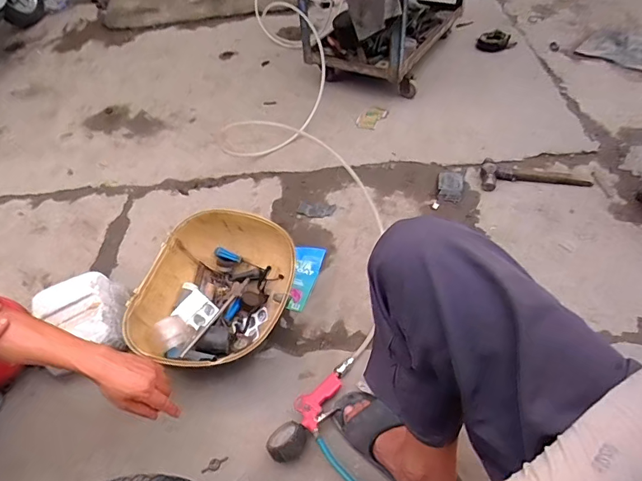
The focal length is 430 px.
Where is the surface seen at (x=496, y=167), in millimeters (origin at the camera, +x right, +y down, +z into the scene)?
(517, -215, 1252)

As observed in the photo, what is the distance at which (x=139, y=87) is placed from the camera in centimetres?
177.3

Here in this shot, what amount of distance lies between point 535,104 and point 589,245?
580 millimetres

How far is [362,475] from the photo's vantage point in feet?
2.49

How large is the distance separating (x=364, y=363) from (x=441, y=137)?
80.6cm

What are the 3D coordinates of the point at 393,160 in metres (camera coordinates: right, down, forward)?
(0.234, -0.256, 1.368)

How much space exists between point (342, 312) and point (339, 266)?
140 millimetres

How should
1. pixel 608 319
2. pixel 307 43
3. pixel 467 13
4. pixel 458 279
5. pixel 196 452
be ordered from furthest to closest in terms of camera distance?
pixel 467 13 > pixel 307 43 > pixel 608 319 > pixel 196 452 > pixel 458 279

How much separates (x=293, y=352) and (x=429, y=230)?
0.59 m

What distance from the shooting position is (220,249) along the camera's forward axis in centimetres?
108.6

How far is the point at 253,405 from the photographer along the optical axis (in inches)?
34.94

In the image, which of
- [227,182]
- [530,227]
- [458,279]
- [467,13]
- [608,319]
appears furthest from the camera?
[467,13]

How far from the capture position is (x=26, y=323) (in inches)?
25.91

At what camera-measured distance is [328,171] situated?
1.36 meters

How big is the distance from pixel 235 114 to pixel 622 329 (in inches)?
52.38

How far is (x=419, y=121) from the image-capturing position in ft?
4.64

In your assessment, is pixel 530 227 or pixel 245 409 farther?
pixel 530 227

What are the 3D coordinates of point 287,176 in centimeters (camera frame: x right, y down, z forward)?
(-10.8, -20.5, 136.4)

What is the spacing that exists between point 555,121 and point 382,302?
1187 mm

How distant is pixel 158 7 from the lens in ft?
6.71

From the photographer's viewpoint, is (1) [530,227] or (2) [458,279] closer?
(2) [458,279]

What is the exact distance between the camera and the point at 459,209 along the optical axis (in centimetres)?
122.8

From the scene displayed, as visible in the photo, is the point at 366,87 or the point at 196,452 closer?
the point at 196,452
